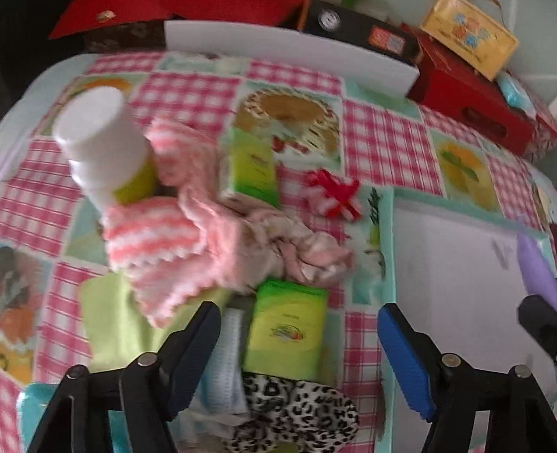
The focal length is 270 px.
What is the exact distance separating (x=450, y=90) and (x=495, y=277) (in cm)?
34.6

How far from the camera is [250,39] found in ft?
1.07

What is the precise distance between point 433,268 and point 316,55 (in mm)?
327

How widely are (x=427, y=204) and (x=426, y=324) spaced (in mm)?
112

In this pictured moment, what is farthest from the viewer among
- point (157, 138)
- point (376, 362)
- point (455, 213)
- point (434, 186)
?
point (434, 186)

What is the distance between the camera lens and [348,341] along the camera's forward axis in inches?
7.17

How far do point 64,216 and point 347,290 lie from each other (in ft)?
0.84

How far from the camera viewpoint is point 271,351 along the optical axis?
0.15 meters

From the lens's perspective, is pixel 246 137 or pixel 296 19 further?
pixel 296 19

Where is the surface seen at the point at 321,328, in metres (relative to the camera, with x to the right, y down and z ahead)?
(0.027, 0.066, 0.164)

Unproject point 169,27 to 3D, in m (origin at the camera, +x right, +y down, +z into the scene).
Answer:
(-0.175, -0.308, 0.310)

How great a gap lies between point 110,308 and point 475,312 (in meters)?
0.32

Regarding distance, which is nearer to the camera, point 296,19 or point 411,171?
point 411,171

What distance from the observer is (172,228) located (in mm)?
172

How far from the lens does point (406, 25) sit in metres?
0.44

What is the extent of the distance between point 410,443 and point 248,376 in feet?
0.49

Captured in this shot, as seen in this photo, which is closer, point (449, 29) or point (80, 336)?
point (80, 336)

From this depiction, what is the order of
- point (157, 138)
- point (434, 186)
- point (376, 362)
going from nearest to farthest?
point (376, 362) → point (157, 138) → point (434, 186)

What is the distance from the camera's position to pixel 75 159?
0.12 meters

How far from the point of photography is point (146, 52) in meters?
0.29

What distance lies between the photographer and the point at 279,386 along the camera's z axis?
5.34 inches

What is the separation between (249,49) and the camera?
339 millimetres

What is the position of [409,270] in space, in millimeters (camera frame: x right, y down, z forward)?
(113, 38, 212)
